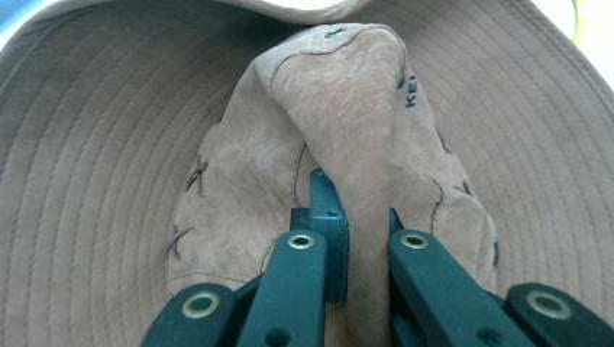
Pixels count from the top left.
(1) Which of the spot at pixel (435,273) and the spot at pixel (362,185) is the camera farther from?
(A) the spot at pixel (362,185)
(B) the spot at pixel (435,273)
Solution: A
(2) Between the spot at pixel (491,313) and the spot at pixel (333,164), how much farther out is the latter?
(A) 55 millimetres
(B) 36 millimetres
Solution: B
(3) Looking at this photo, what's the depth of the spot at pixel (330,223)?
(A) 82 millimetres
(B) 55 millimetres
(C) 121 millimetres
Solution: A
